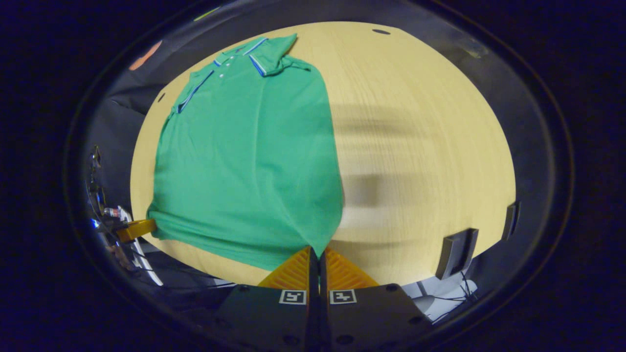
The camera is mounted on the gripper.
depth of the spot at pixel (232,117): 8 in
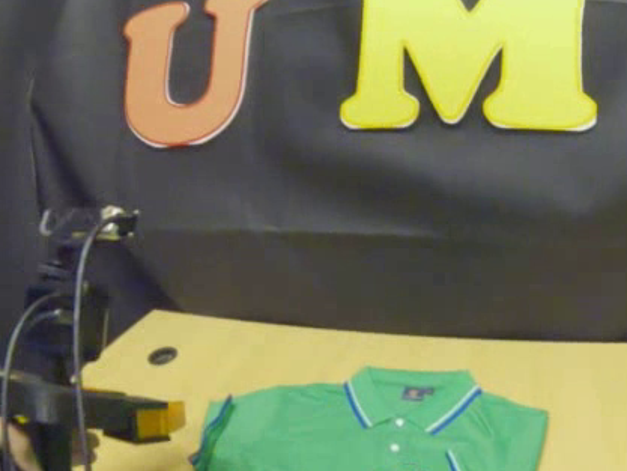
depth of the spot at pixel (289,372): 28 in
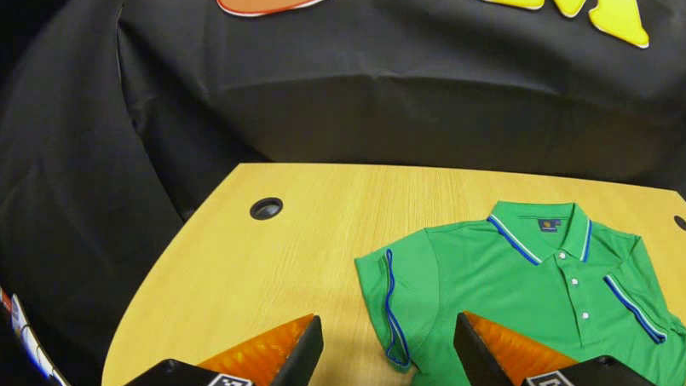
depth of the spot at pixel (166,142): 21 in
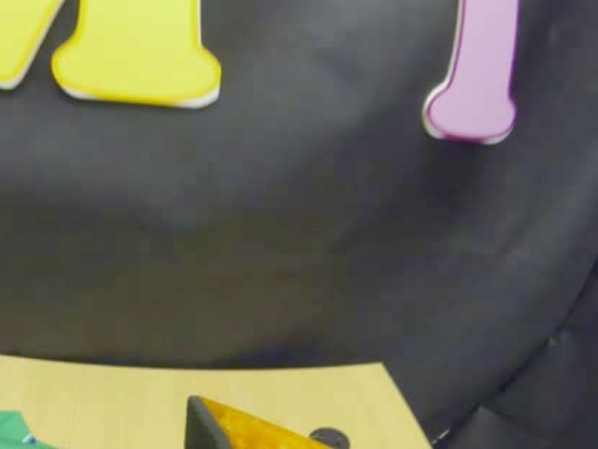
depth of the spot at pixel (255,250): 19 in
